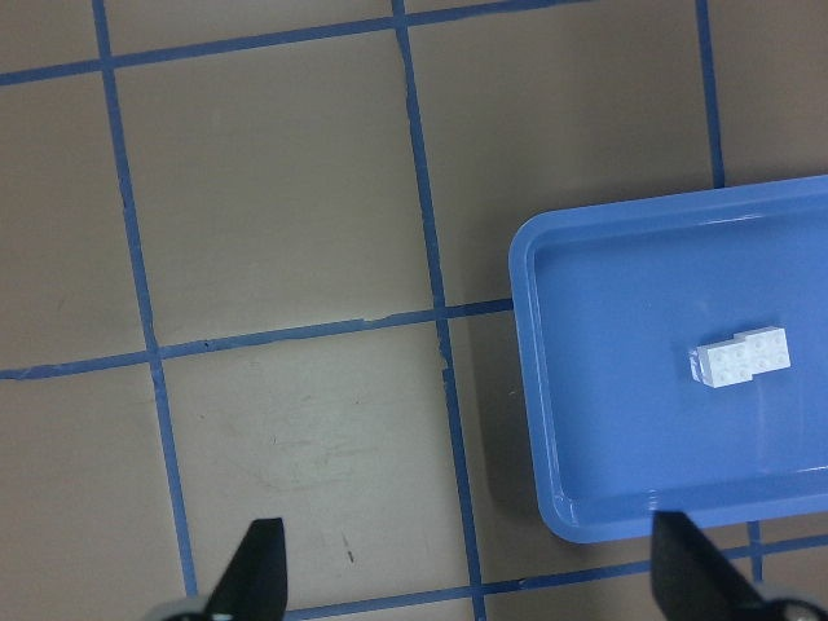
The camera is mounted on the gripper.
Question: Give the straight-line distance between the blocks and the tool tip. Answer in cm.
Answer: 40.0

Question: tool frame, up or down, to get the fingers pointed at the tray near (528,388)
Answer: down

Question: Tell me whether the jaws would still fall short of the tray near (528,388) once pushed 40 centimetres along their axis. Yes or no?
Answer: No.

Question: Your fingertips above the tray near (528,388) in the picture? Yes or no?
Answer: No.

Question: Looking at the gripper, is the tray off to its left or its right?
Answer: right

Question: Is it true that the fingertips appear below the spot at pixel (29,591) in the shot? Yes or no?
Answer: No.

